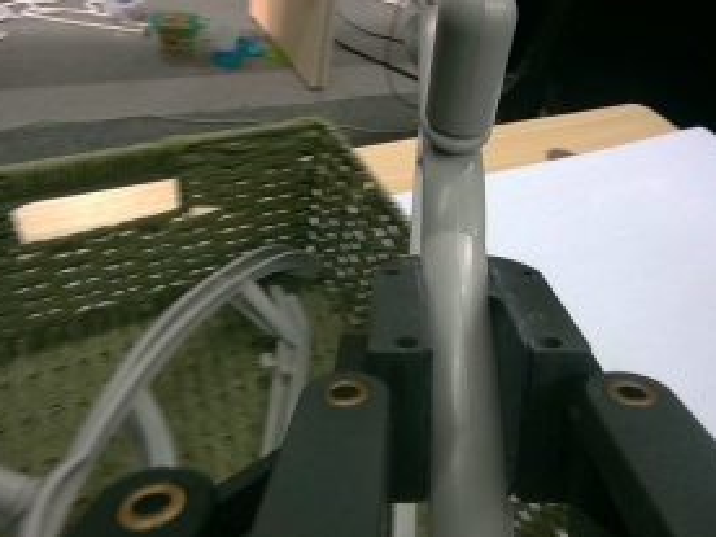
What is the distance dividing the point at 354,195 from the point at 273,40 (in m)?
1.904

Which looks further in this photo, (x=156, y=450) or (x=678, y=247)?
(x=678, y=247)

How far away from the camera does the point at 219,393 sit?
33.3cm

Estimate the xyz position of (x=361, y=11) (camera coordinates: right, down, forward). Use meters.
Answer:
(0.020, -1.091, 2.384)

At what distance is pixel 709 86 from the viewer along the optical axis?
1.121 meters

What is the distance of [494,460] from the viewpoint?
8.2 centimetres

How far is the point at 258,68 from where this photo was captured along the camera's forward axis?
1923mm

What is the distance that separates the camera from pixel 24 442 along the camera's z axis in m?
0.300

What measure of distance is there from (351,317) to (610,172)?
386 mm

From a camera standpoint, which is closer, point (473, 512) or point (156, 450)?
point (473, 512)

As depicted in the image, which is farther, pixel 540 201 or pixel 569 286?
pixel 540 201

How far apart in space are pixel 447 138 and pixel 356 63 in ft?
6.734

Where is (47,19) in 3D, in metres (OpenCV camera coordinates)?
(-1.002, -0.810, 1.904)

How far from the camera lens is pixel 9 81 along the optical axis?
1.628 metres

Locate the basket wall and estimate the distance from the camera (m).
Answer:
(232,180), 0.343 m

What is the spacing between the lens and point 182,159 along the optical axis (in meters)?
0.314

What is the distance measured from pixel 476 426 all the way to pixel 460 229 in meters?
0.049

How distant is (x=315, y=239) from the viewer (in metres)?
0.392
